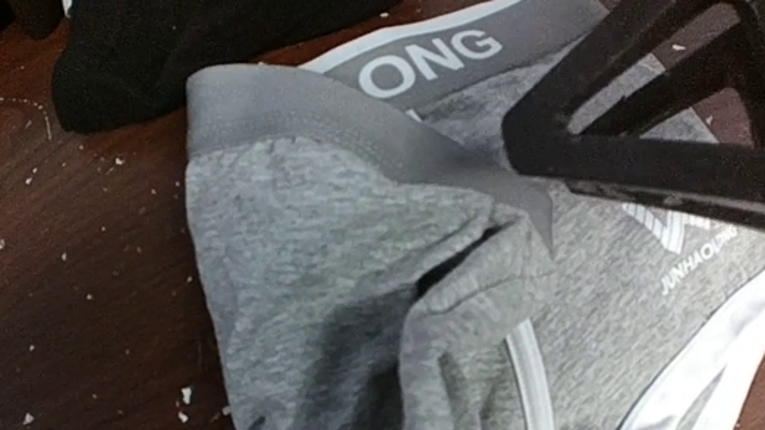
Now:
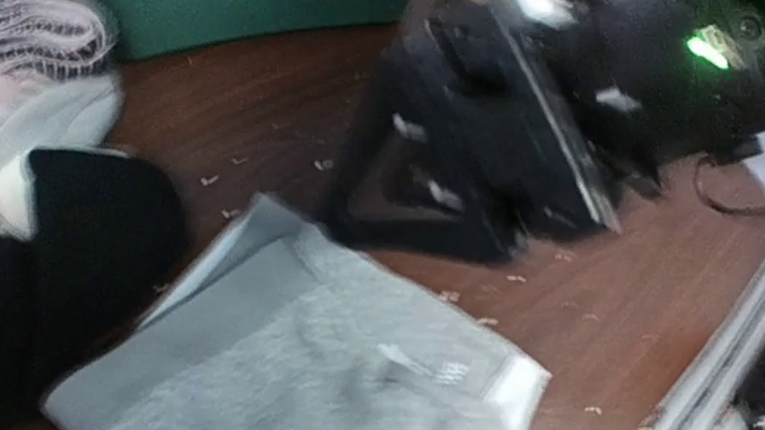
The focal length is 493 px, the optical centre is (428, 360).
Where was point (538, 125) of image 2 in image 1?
moved
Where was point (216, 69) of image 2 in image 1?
out of view
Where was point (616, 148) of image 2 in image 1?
moved
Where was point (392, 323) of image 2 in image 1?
hidden
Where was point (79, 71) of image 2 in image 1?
out of view
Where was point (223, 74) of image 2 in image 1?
out of view
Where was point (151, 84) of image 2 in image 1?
out of view
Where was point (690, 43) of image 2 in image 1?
out of view
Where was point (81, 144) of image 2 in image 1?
out of view
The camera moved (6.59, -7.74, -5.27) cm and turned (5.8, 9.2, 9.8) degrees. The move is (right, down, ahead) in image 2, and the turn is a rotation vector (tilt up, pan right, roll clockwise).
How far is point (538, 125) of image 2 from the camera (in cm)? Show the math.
Match in image 1: it moved, so can't triangulate
Estimated depth ≈ 9.4 cm
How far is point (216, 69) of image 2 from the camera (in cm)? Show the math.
Match in image 1: out of view, so can't triangulate
Estimated depth ≈ 25.7 cm
